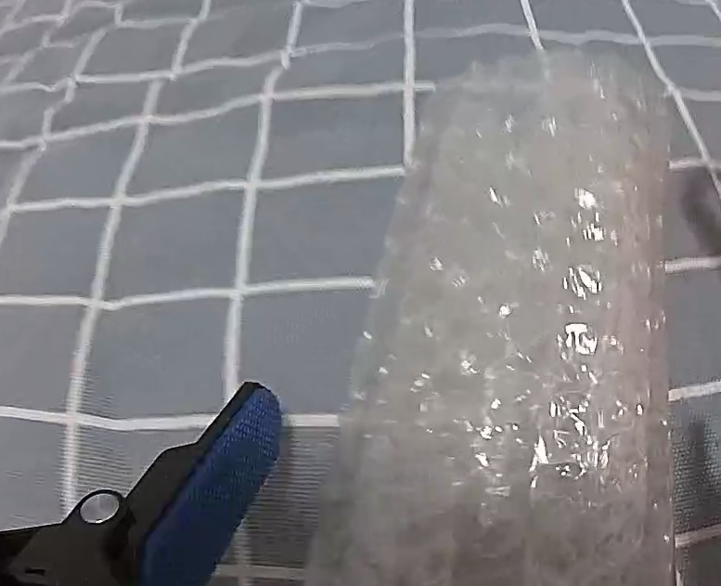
Looking through the camera, the spot at column 594, row 100 is about 11.9 cm away.
In terms of distance to the camera, between the spot at column 51, row 465 and the spot at column 271, row 134 the larger belongs to the spot at column 271, row 134.
Of the spot at column 227, row 226 and the spot at column 183, row 48, the lower depth value goes to the spot at column 227, row 226.
